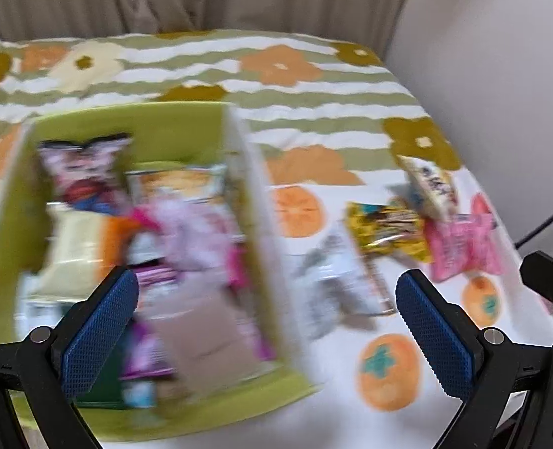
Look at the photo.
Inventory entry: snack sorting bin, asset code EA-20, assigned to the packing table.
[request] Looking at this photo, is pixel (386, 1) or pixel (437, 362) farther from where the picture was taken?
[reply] pixel (386, 1)
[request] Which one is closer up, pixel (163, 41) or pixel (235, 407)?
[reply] pixel (235, 407)
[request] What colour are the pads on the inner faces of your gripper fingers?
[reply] Dark blue
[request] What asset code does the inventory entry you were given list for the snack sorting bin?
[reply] The asset code listed for the snack sorting bin is EA-20.
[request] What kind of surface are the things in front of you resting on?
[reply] They are on a table covered with a patterned tablecloth.
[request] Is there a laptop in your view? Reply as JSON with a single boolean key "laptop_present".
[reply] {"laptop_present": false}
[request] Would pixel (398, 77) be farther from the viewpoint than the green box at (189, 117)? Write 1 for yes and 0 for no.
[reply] 1
